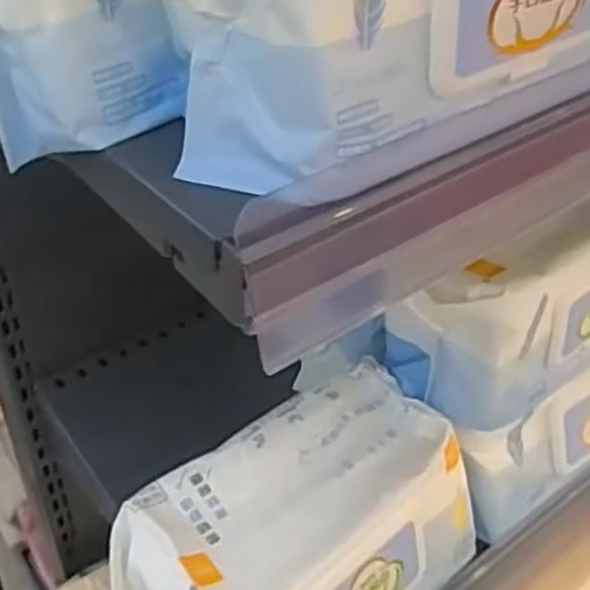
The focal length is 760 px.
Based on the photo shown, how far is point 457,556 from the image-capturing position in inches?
19.79

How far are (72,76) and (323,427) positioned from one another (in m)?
0.28

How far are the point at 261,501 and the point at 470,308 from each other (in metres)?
0.16

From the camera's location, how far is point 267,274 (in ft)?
0.82

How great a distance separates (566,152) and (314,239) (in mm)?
131

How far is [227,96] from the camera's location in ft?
0.86

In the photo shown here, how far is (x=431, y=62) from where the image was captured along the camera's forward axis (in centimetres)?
25.7

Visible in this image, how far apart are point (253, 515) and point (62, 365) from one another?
0.947ft

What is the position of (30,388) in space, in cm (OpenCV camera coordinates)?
(-22.7, 7.9, 65.9)

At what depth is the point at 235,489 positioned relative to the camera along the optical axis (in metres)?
0.45

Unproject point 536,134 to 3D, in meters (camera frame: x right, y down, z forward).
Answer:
(0.098, -0.066, 0.310)

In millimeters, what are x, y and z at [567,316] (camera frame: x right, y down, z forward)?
(161, 11, 471)

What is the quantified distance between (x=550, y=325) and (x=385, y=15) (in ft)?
0.92

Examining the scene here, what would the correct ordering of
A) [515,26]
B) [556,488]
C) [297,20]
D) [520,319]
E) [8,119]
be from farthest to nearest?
[556,488], [520,319], [8,119], [515,26], [297,20]

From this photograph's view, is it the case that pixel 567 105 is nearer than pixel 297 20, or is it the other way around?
pixel 297 20

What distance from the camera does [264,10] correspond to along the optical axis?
23.7cm

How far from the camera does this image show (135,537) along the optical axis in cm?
42.7

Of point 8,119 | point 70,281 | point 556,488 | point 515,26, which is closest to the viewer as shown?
point 515,26

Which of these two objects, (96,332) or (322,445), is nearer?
(322,445)

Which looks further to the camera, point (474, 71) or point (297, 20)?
point (474, 71)

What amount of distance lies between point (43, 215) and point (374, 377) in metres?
0.29

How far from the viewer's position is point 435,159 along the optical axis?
28.1 centimetres

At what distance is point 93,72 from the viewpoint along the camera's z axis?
28.9 centimetres
